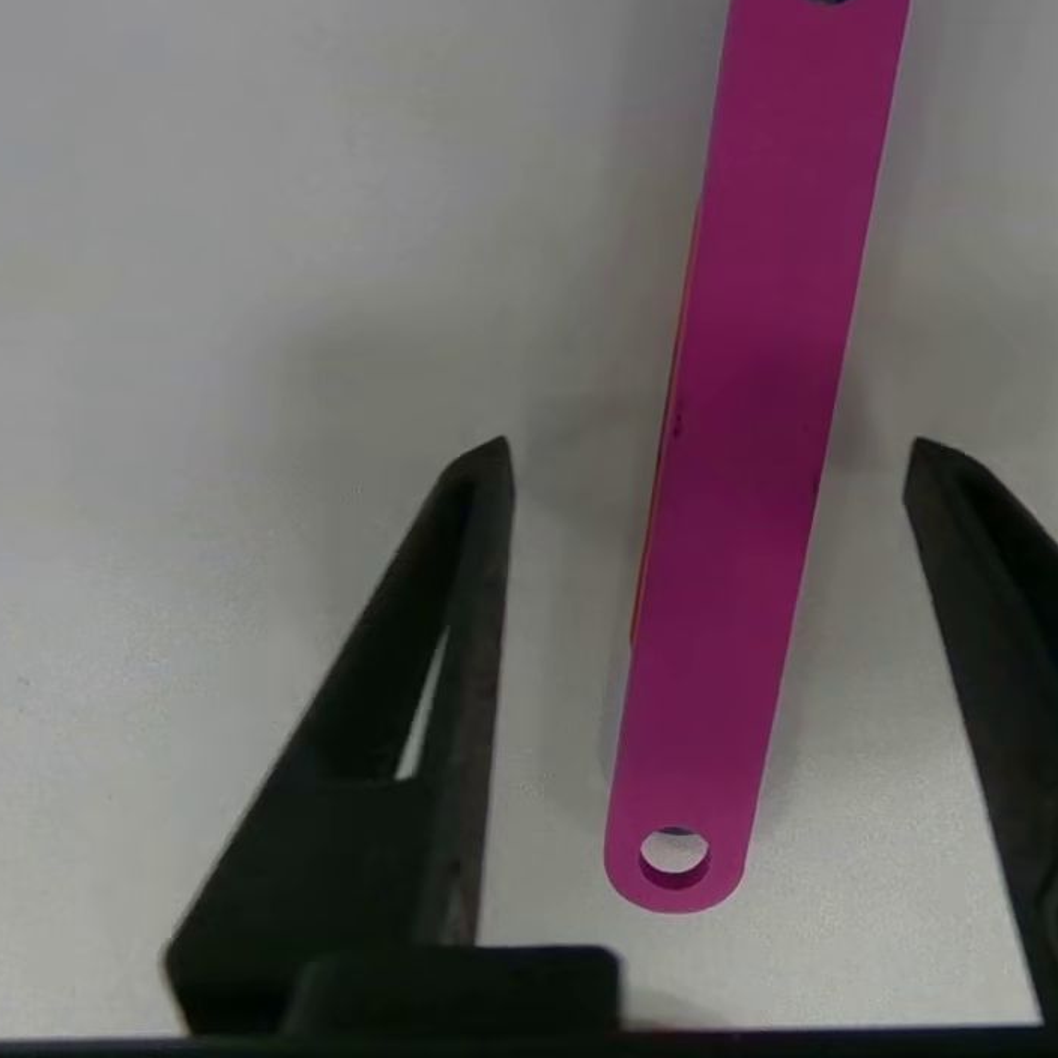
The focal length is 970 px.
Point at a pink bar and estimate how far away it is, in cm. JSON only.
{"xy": [809, 60], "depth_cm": 10.4}
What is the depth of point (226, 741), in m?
0.142
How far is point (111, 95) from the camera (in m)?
0.123
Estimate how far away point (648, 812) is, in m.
0.134
